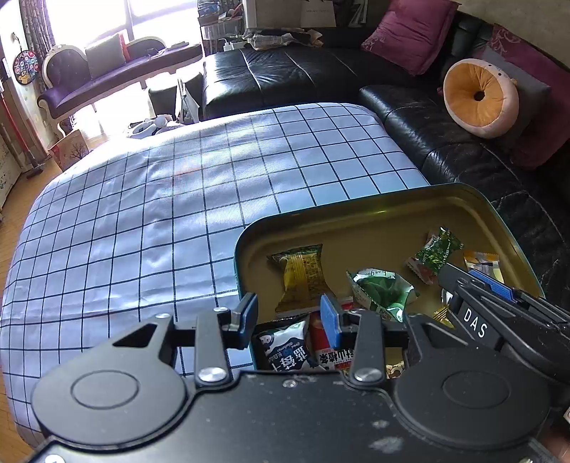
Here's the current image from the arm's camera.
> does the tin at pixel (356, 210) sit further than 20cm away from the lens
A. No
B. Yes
B
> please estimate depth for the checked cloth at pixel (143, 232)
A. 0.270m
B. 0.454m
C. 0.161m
A
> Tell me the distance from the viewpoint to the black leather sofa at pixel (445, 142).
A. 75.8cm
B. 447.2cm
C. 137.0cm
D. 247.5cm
A
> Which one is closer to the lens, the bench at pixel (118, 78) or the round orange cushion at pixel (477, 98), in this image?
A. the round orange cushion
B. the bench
A
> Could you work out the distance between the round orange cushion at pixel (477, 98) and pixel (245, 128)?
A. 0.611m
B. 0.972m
B
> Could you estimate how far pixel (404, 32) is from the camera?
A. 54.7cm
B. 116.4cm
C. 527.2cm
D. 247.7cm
B
